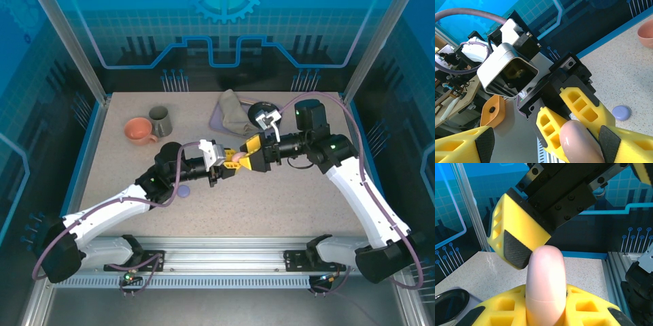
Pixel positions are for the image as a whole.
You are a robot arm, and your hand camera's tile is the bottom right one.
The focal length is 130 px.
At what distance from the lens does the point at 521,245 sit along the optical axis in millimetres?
91

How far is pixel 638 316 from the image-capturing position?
36.9 cm

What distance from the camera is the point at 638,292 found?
0.339 meters

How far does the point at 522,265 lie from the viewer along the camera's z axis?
8.3 centimetres

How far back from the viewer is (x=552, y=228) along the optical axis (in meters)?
0.142

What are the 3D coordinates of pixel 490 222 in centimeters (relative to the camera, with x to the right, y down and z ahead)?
(-4.4, -1.8, 10.9)

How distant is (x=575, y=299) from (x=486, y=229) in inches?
32.49

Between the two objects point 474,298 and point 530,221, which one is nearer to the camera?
point 530,221

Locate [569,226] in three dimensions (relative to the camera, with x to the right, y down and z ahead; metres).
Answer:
(0.127, -0.089, 0.666)

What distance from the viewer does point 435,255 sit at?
1.888 ft

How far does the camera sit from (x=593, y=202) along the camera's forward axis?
12.2cm

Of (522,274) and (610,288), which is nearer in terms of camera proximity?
(610,288)

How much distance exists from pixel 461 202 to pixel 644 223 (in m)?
0.886

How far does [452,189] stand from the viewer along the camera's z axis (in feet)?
2.077

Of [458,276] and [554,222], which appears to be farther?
[458,276]

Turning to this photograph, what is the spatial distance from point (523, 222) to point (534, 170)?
5.3 centimetres

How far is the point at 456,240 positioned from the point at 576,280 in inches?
24.11
